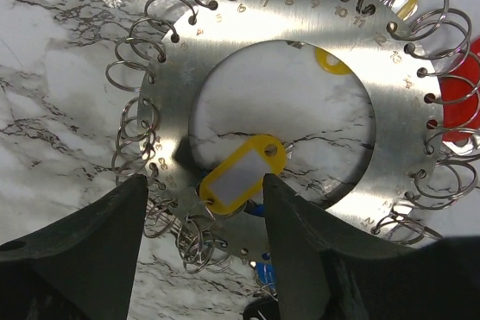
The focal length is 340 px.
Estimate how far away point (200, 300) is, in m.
0.20
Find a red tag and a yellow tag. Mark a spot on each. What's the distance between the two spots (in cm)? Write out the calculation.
Red tag: at (467, 103), depth ≈ 14.1 cm
Yellow tag: at (241, 173), depth ≈ 16.9 cm
Offset across the image ≈ 9.9 cm
Depth offset = 16.9 - 14.1 = 2.8 cm
Distance = √(offset across the image² + depth offset²) = √(9.9² + 2.8²) = 10.3 cm
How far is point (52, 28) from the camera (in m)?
0.17
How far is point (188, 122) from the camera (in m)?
0.17
